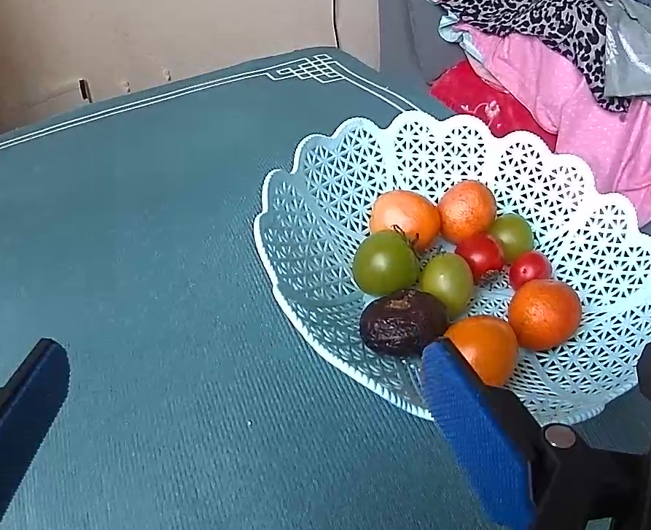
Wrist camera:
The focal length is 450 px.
camera to the surface at (40, 378) distance pls
(in cm)
Answer:
8.5 centimeters
depth of the surface at (534, 95)
(in cm)
Answer:
116.8 centimeters
How much further away from here is the surface at (608, 72) than the surface at (251, 274)? (in cm)
Answer:
61.3 centimeters
Depth to the surface at (482, 11), please. (in cm)
Answer:
126.9 centimeters
depth from camera for the surface at (152, 147)
(in cm)
Answer:
36.1 centimeters
Estimate how far from the lens the surface at (231, 484) is. (in cm)
Answer:
17.6 centimeters
